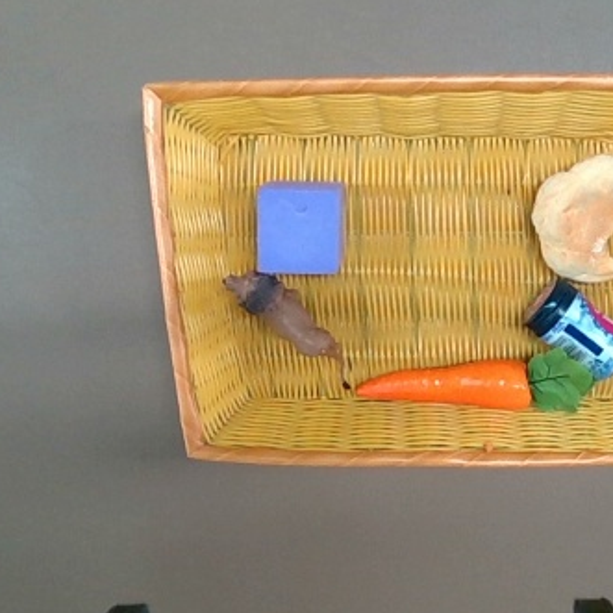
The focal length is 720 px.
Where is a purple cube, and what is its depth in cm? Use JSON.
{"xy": [300, 213], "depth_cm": 51.9}
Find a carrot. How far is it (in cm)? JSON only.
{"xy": [480, 384], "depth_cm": 56.8}
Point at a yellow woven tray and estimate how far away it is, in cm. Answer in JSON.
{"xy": [439, 158], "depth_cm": 55.8}
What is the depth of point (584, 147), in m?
0.55
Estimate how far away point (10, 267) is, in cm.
59.8
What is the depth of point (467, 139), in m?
0.55
